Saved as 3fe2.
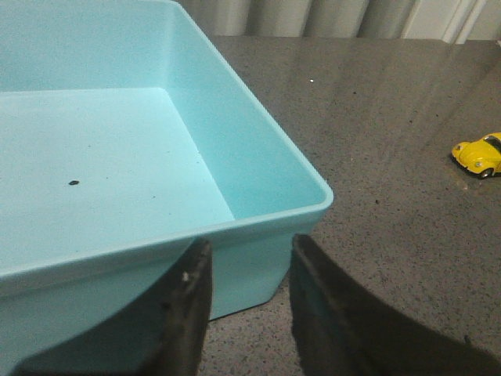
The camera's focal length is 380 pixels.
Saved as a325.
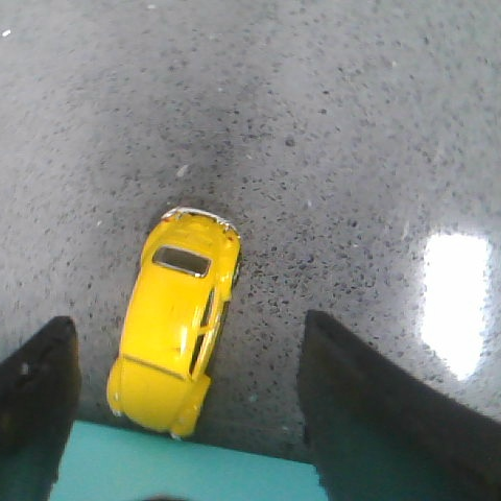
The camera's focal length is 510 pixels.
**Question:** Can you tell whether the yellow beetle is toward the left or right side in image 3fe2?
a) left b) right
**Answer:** b)

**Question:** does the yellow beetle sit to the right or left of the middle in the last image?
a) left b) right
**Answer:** a)

